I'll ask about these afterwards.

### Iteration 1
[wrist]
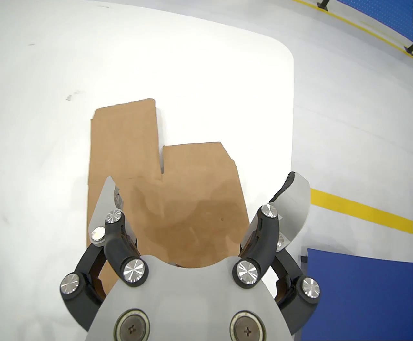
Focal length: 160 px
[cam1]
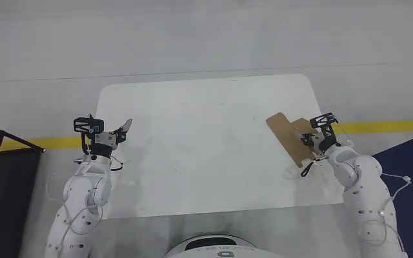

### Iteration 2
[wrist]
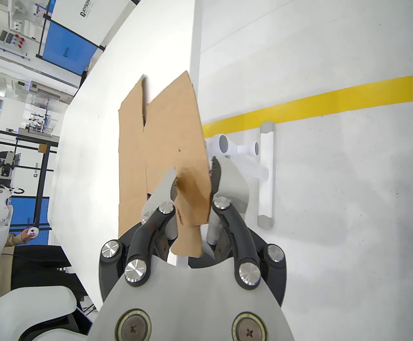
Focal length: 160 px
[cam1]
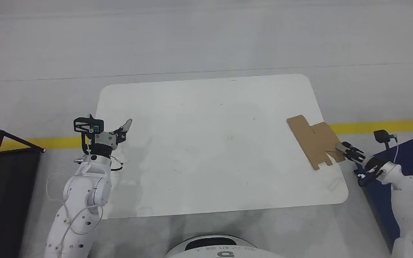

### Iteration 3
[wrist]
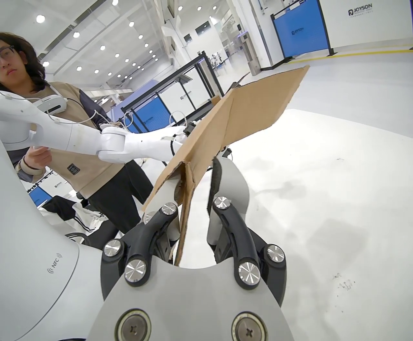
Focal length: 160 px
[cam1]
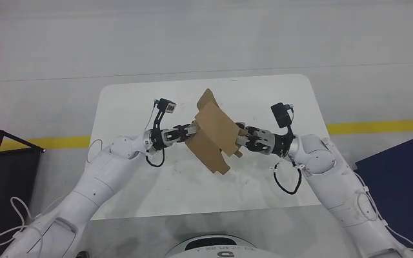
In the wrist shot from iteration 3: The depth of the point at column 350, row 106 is 139.8 cm.
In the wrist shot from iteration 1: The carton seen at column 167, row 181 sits 17.5 cm from the camera.
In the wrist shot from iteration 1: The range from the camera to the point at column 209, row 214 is 16.5 cm.
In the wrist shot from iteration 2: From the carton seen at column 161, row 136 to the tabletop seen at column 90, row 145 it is 29.9 cm.
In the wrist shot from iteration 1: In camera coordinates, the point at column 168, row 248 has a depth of 15.4 cm.
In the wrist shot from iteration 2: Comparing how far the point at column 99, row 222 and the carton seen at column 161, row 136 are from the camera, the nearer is the carton seen at column 161, row 136.
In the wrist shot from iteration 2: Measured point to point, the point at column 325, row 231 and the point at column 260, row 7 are 131.5 cm apart.
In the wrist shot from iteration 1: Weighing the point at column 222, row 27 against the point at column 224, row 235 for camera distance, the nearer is the point at column 224, row 235.
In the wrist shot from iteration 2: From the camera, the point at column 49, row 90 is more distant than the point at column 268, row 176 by 288.0 cm.
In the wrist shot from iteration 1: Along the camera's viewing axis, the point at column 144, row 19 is 26.2 cm out.
